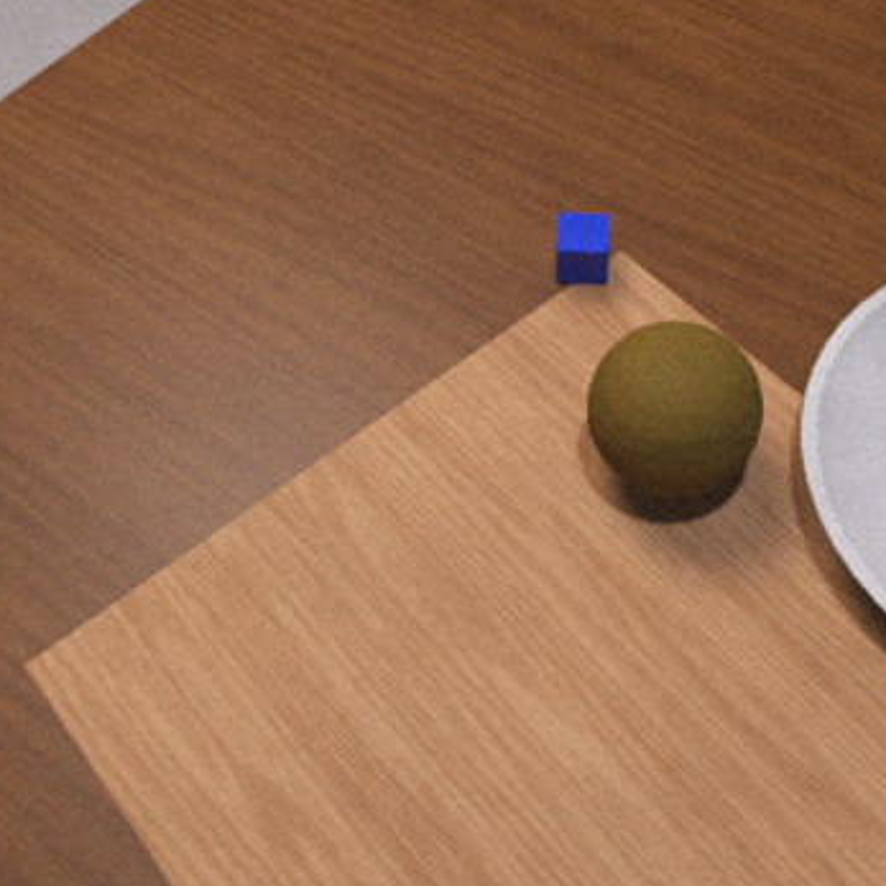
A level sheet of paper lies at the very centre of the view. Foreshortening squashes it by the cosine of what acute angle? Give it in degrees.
33 degrees.
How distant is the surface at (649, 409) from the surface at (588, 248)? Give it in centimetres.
9.9 cm.
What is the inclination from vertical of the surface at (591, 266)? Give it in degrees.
0 degrees.
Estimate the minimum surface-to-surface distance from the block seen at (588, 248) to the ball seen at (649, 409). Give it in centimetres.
5.0 cm.
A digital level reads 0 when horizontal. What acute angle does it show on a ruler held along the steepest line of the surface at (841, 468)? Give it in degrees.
32 degrees.
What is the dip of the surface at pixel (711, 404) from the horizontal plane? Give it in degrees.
37 degrees.
